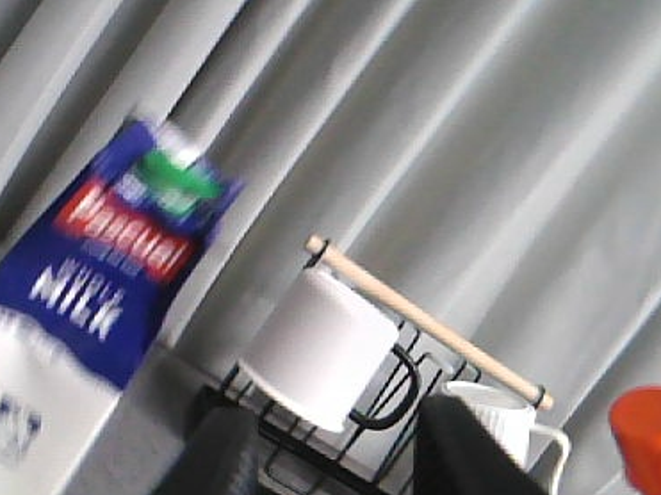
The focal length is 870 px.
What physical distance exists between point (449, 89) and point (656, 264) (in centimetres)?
27.8

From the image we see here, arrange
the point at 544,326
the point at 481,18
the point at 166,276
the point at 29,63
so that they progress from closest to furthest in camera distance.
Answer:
the point at 166,276 < the point at 29,63 < the point at 481,18 < the point at 544,326

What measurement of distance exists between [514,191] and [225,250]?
0.909 feet

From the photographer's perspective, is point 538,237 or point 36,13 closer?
point 36,13

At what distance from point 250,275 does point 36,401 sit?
1.540 feet

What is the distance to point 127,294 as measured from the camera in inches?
14.65

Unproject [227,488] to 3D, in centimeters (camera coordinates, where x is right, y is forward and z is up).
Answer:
(-1.1, 9.3, -2.6)

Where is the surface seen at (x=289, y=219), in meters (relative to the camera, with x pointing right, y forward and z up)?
(-0.039, 0.831, 0.026)

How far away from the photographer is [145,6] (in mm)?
767

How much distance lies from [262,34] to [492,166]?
0.816ft

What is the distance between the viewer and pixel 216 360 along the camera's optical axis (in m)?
0.85

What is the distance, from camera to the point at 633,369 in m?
0.90

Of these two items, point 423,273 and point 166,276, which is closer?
point 166,276

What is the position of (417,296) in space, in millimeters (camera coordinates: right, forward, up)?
(84, 842, -47)

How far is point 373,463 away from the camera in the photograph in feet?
2.61

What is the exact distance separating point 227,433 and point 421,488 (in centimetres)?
2.5

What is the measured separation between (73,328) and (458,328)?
0.56 meters

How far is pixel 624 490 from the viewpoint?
0.92 metres

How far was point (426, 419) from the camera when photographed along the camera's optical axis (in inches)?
4.24

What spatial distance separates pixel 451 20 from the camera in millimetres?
800

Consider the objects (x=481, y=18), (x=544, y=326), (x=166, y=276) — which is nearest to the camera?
(x=166, y=276)

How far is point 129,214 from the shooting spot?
0.36m

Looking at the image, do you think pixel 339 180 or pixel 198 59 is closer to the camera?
pixel 198 59
